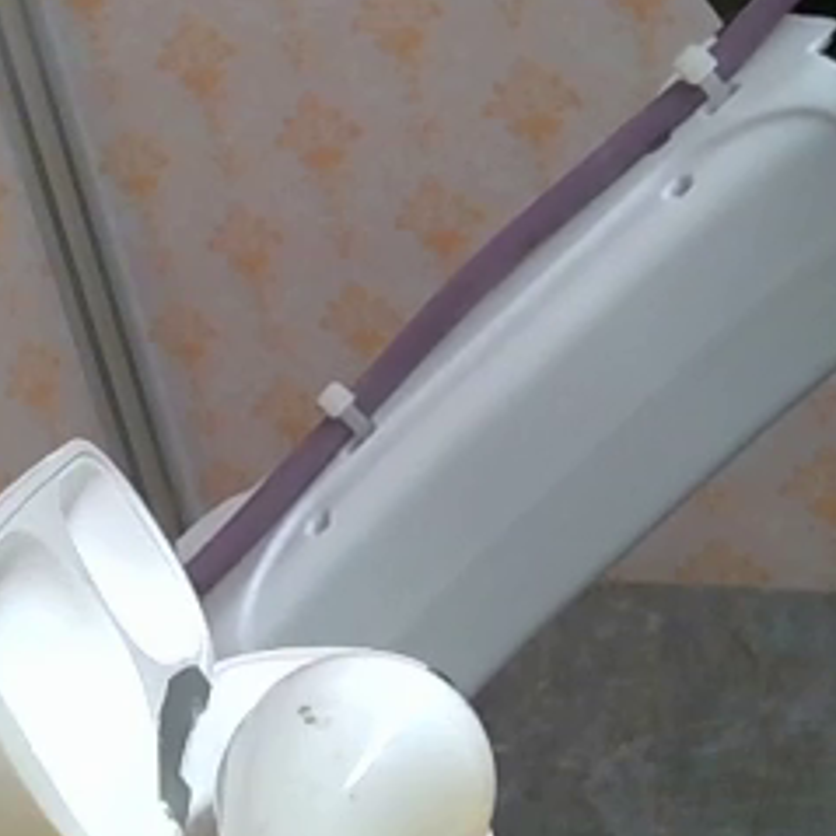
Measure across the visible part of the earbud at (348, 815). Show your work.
True size ≈ 1.5 cm
Edges: (218, 815), (491, 815)
Size in the image = 491 − 218 = 273 px
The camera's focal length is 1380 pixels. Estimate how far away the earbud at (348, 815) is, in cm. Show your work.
Distance = focal length × true size / size in the image = 1380 × 1.5 / 273 = 7.6 cm
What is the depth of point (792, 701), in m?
0.687
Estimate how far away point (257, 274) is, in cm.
92.4
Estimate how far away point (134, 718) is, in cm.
8.1
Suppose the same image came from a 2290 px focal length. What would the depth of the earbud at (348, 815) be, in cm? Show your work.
Distance = focal length × true size / size in the image = 2290 × 1.5 / 273 = 12.6 cm
